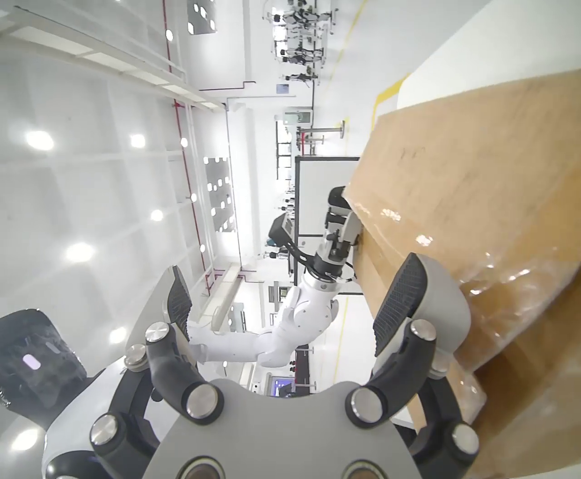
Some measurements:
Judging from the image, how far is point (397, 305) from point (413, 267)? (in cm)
2.0 cm
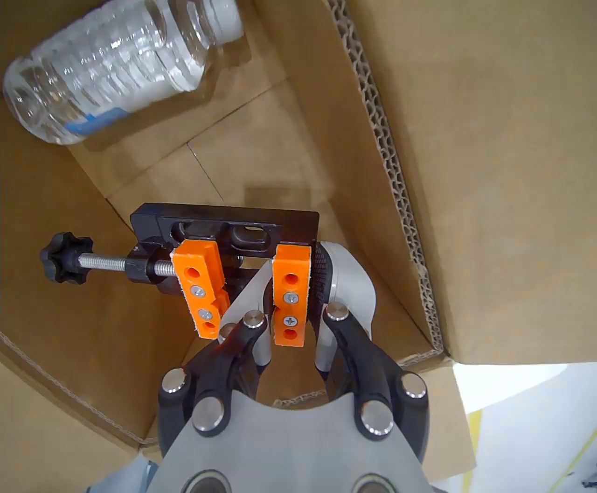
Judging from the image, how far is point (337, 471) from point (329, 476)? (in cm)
0.2 cm
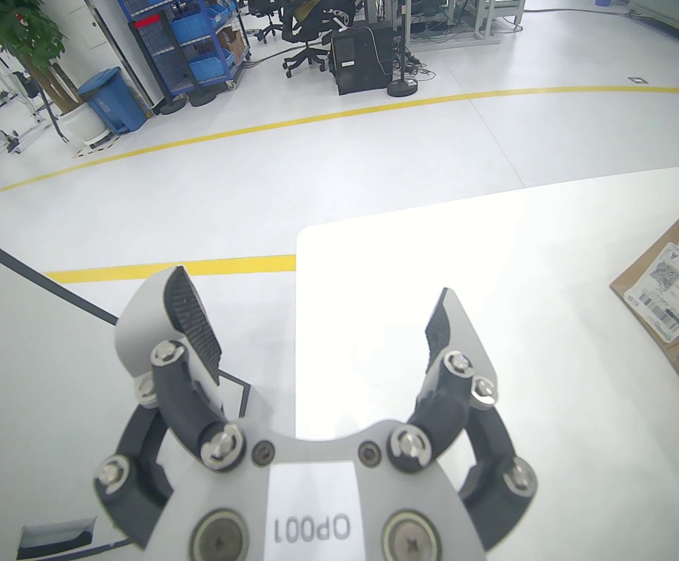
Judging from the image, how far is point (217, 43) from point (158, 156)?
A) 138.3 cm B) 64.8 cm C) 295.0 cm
A
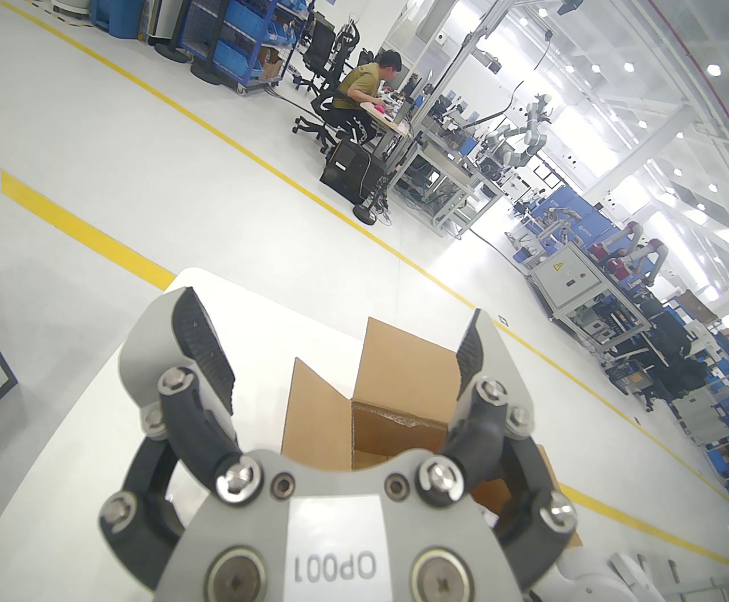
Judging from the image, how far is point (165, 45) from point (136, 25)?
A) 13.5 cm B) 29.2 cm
B
